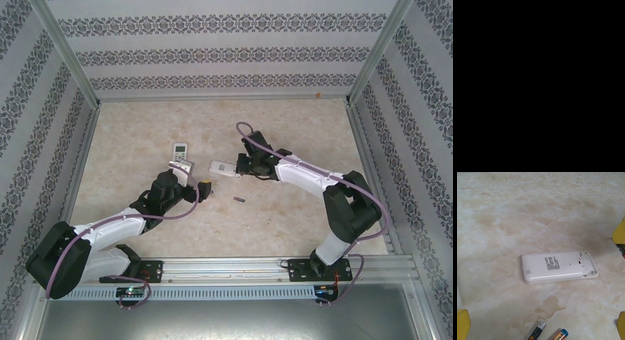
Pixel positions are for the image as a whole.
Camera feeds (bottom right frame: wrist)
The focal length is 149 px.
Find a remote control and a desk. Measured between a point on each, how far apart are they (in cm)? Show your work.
Remote control: at (558, 267), depth ≈ 23.9 cm
Desk: at (537, 221), depth ≈ 32.9 cm
Gap across the image ≈ 10.6 cm
Depth gap = 32.9 - 23.9 = 9.0 cm
Total distance = √(gap across the image² + depth gap²) = √(10.6² + 9.0²) = 13.9 cm
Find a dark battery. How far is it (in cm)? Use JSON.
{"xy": [533, 338], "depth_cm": 17.9}
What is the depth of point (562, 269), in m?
0.24
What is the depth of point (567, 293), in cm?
23.4
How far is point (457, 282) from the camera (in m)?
0.21
